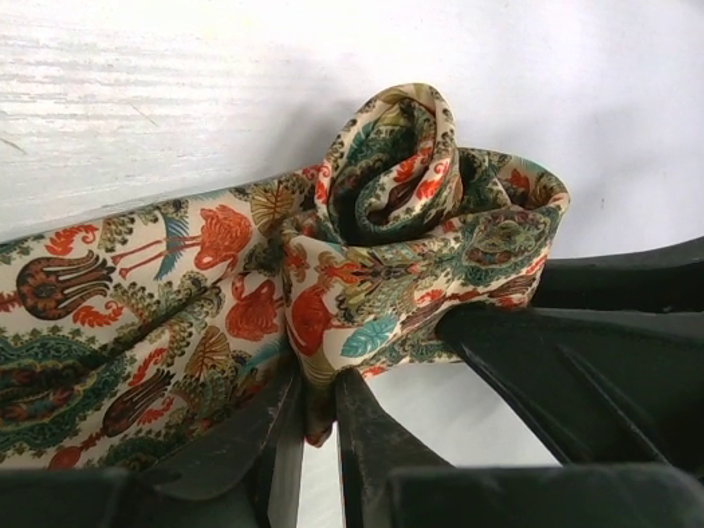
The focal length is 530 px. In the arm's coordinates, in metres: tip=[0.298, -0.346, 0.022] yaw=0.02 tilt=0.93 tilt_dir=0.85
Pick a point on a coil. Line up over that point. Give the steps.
Coil: pixel (406, 190)
Where the gripper would land: (319, 375)
Gap right in the picture ≈ 0.016 m
Gap up in the picture ≈ 0.051 m
Picture right, in the arm's axes = (cos(yaw), sin(yaw)) = (cos(0.02), sin(0.02)) = (1.000, 0.020)
Picture up, in the arm's axes = (-sin(yaw), cos(yaw)) = (-0.020, 1.000)
Move = gap right × picture right + gap up × picture up = 0.016 × (1.000, 0.020) + 0.051 × (-0.020, 1.000) = (0.015, 0.051) m
Target = tip + move = (0.298, -0.346) + (0.015, 0.051) = (0.313, -0.295) m
Length of the move = √(0.015² + 0.051²) = 0.053 m
Lined up already (within 0.02 m)? 0.053 ≥ 0.02, so no
